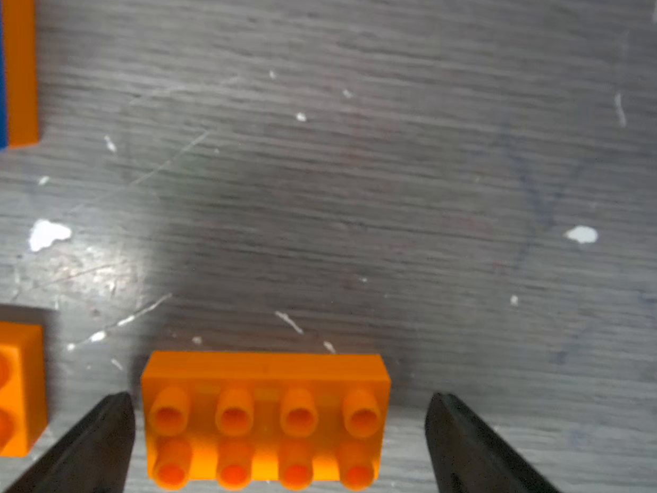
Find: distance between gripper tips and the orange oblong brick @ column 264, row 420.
0.3 in
